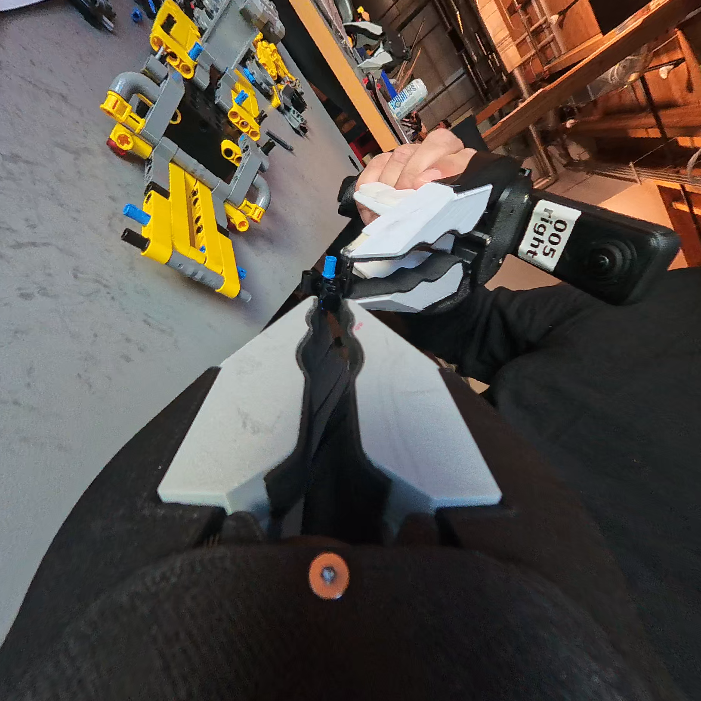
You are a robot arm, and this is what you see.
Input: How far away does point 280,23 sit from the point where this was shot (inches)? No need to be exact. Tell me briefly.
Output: From the viewpoint of this photo, point 280,23 is 19 inches away.
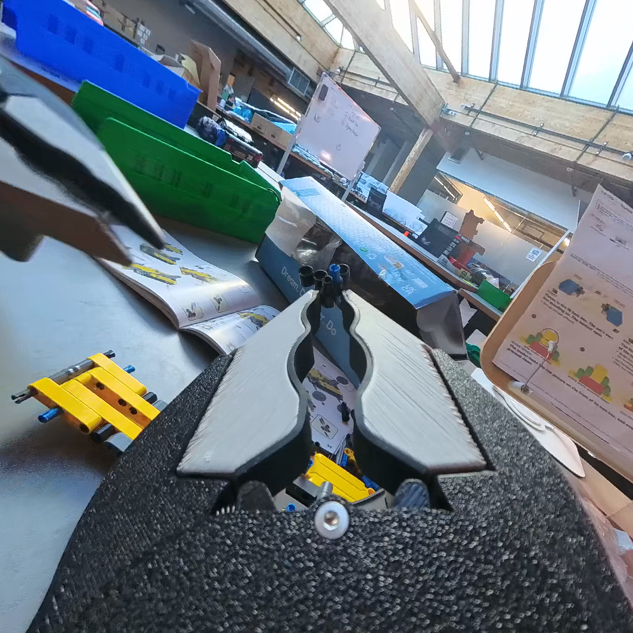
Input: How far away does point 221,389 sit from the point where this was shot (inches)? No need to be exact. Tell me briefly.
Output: From the viewpoint of this photo, point 221,389 is 3 inches away.
